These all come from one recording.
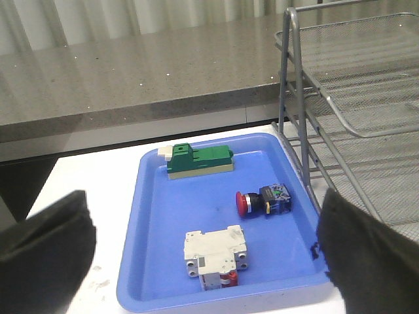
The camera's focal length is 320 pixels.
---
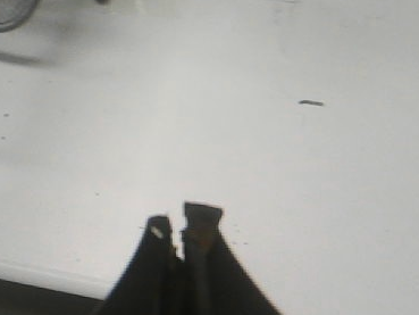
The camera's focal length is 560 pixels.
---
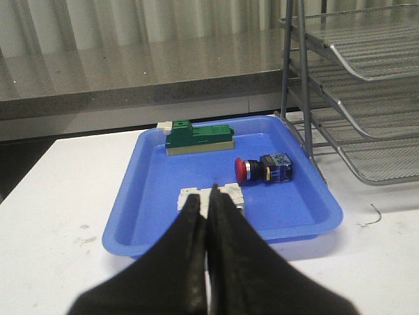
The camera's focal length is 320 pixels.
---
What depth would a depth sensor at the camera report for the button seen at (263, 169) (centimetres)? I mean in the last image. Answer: about 45cm
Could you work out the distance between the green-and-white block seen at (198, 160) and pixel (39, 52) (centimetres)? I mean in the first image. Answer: about 90cm
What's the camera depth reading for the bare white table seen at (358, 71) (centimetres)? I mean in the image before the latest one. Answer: about 37cm
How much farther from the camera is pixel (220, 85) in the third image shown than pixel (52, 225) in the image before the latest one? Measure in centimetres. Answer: 34cm
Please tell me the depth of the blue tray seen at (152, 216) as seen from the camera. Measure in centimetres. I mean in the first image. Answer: about 51cm
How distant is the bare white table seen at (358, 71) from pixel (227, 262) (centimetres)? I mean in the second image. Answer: about 30cm
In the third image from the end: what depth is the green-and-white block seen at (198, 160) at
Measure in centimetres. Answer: about 56cm
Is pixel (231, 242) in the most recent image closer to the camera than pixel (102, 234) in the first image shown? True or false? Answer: true
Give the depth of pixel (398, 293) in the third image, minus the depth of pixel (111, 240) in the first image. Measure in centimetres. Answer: -19cm
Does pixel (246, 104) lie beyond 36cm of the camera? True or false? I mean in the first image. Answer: true
